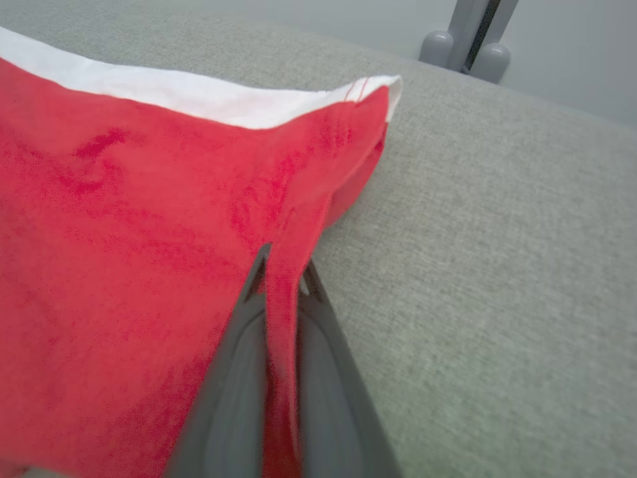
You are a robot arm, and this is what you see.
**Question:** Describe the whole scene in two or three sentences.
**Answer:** A red piece of fabric with a white band along its far edge lies on a grey, fine-grained surface. Two dark gripper fingers reach in from the bottom of the view, on either side of a fold at the fabric's edge. A plain pale grey background with a grey metal-like fixture is visible at the top.

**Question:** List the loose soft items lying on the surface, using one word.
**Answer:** Cloth

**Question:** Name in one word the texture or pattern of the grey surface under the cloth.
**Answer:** Speckled

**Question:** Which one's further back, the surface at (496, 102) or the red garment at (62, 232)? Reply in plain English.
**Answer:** From the camera's viewpoint, the farther of the surface at (496, 102) and the red garment at (62, 232) is the surface at (496, 102).

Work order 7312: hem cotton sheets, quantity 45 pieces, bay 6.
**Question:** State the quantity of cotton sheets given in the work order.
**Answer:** The work order gives a quantity of 45 pieces.

